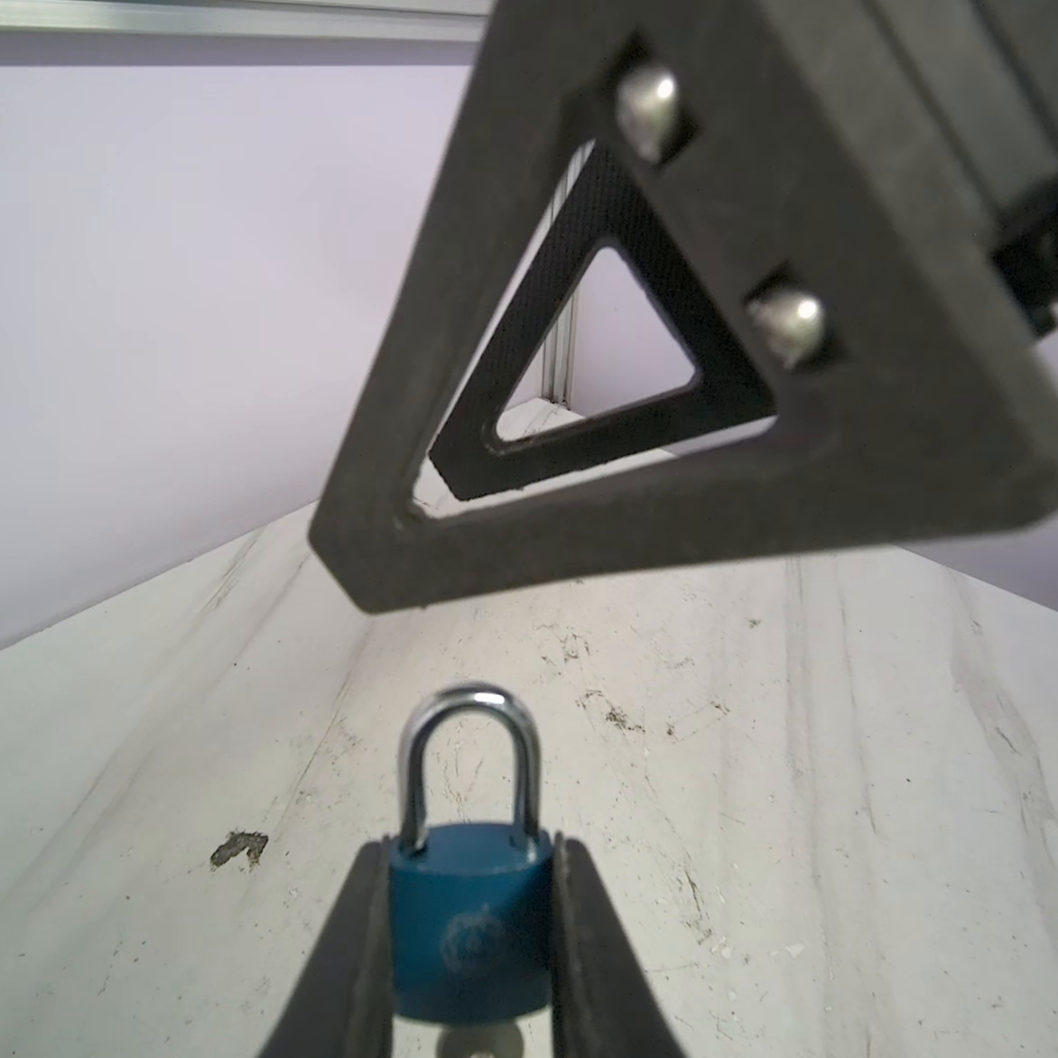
Q: Which way does the silver shackle have to go in the picture to reach the blue padlock? Up or down?
A: Down.
Q: Can you confirm whether the blue padlock is narrower than 1 cm? True or false?
A: False.
